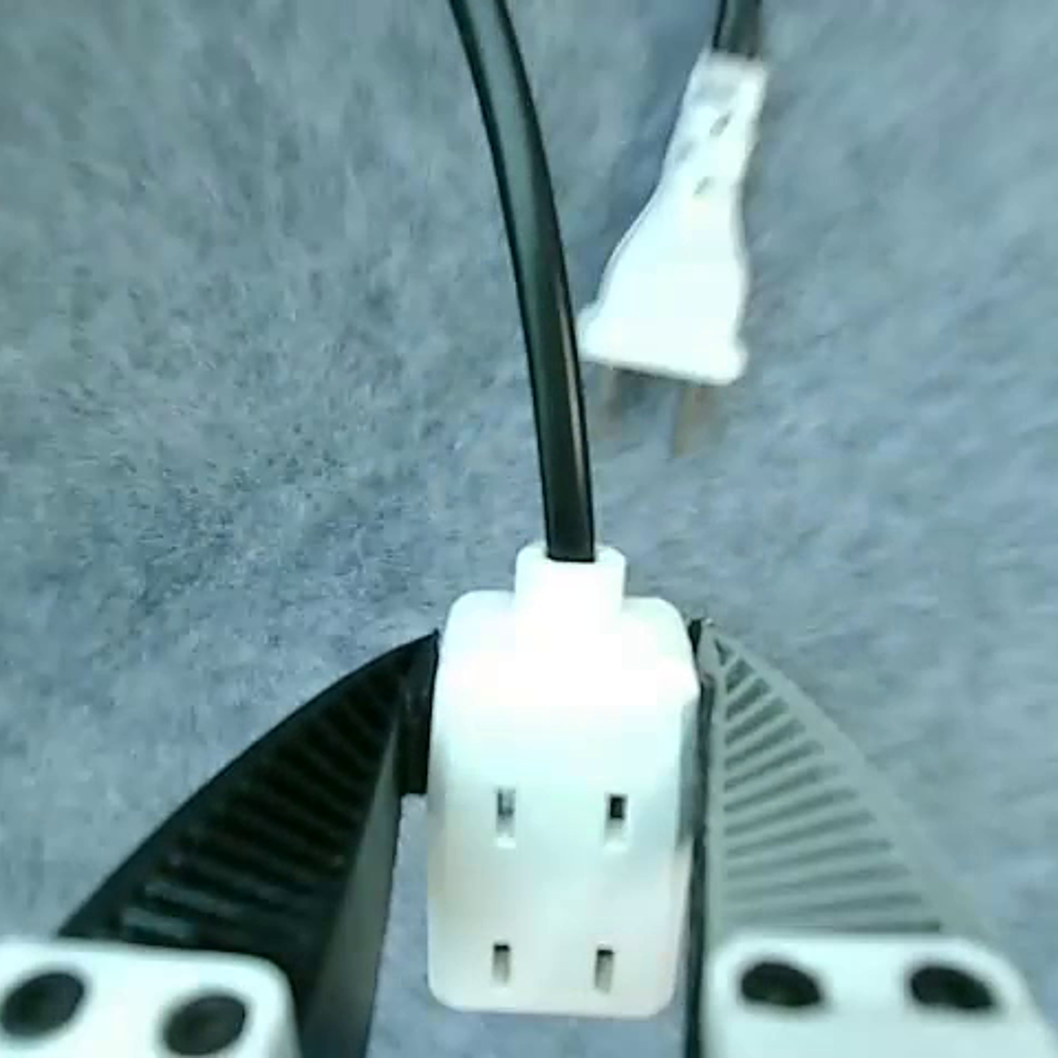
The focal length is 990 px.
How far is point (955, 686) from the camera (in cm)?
17.5
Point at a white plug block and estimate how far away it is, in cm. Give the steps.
Pixel: (664, 314)
Edges: (660, 374), (679, 112)
Size in pixels = √((679 - 660)² + (374 - 112)²) = 263 px
True size ≈ 3.4 cm
Depth = focal length · true size / size in pixels = 990 · 3.4 / 263 = 12.8 cm
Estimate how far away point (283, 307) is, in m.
0.15
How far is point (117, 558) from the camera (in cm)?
17.1
